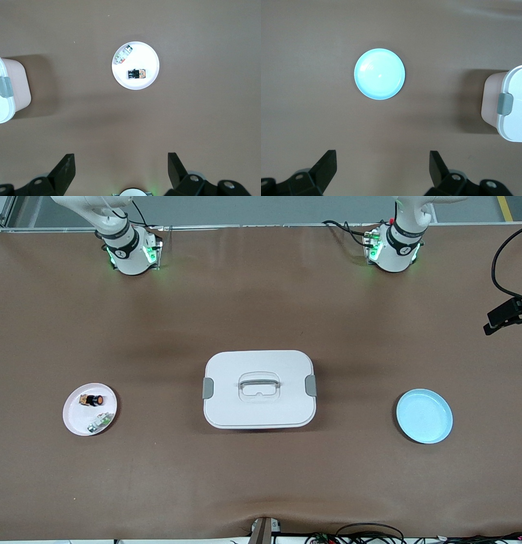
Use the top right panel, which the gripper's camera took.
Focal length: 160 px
Q1. I'm wondering whether the blue plate near (379, 73) is less wide than 5 inches. Reply YES or NO.
A1. NO

Q2. What's the straight distance from the blue plate near (379, 73) over to the white box near (512, 129)?
A2. 18.6 inches

Q3. How far does the blue plate near (379, 73) lie from the point of view of this shot?
A3. 23.3 inches

